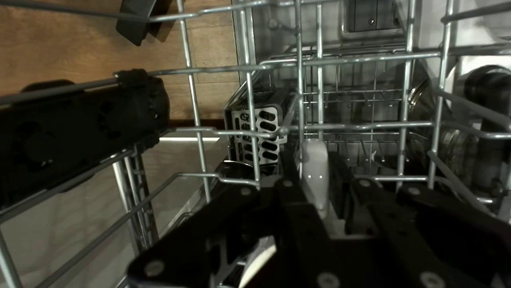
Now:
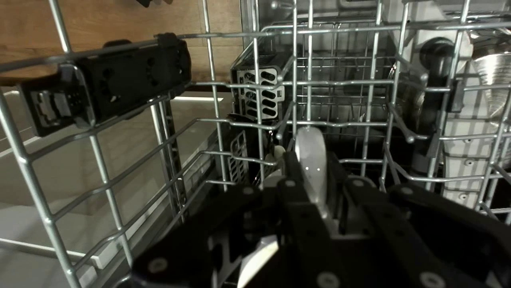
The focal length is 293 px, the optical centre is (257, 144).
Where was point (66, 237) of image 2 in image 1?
out of view
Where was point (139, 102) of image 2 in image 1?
[86, 164]
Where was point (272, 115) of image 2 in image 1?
[274, 159]
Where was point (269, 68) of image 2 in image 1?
[268, 106]
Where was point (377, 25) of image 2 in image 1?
[407, 52]
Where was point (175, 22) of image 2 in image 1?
[169, 59]
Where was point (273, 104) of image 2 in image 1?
[274, 146]
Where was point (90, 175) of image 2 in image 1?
[56, 239]
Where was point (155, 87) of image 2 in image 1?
[114, 140]
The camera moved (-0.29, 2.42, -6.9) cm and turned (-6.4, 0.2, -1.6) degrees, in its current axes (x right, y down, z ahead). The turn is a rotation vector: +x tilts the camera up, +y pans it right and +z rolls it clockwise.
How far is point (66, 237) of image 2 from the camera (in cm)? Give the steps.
Match in image 1: out of view, so can't triangulate
Depth by eye ≈ 33.8 cm
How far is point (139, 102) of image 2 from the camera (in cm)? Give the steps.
Match in image 1: (86, 164)
Lens distortion: small
Without the rotation = (86, 164) rotated by (6.4, -0.2, 1.6) degrees = (85, 126)
Parallax in x = 85 − 139 = -54 px
Pixels from centre = 85 − 257 = -172 px
Depth = (focal length × move right − pixels from centre × move ahead) / parallax = (293 × (-0.29) − (-172) × (-6.9)) / (-54) = (-84.97 − 1186.8) / (-54) = -1271.77 / (-54) = 23.6 cm
